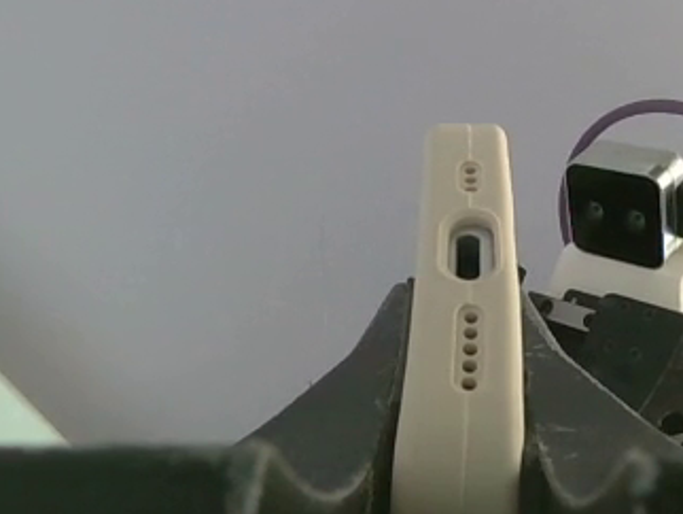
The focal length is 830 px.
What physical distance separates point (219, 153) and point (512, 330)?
75.4 centimetres

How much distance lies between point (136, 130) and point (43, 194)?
0.11 meters

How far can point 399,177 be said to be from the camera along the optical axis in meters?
0.83

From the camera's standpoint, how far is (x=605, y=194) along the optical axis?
1.049 ft

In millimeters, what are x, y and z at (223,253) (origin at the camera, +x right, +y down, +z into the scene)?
(-115, -5, 858)

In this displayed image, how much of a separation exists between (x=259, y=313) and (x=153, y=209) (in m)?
0.15

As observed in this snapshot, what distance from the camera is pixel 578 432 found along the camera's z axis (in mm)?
82

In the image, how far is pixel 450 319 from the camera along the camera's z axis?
10.1 cm

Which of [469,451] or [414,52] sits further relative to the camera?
[414,52]

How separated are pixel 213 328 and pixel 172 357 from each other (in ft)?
0.17

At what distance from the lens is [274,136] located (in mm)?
823

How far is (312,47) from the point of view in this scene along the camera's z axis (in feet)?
2.62

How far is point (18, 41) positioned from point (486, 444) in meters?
0.83

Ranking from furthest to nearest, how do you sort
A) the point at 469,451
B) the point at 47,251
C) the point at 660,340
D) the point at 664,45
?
1. the point at 47,251
2. the point at 664,45
3. the point at 660,340
4. the point at 469,451

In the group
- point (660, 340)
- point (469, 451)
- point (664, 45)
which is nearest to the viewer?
point (469, 451)

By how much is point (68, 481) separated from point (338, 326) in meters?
0.84

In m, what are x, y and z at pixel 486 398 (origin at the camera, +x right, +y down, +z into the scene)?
(0.016, 0.015, 0.090)

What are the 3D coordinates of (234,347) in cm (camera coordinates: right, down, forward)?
(-10.6, 9.1, 88.4)

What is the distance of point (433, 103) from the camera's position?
80.7 cm

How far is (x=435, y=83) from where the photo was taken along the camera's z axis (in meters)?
0.80

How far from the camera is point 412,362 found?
95 millimetres

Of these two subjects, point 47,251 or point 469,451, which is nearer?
point 469,451
